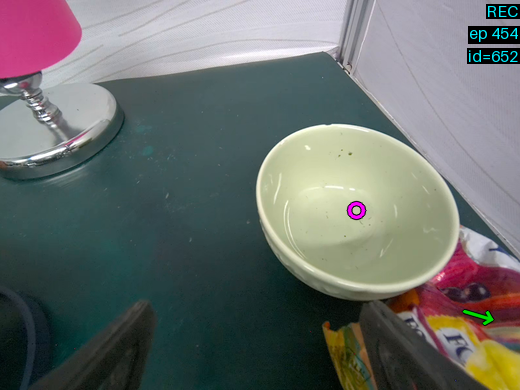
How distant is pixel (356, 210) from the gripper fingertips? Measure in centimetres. Around 12.6cm to pixel (356, 210).
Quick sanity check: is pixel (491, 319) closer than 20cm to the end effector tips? yes
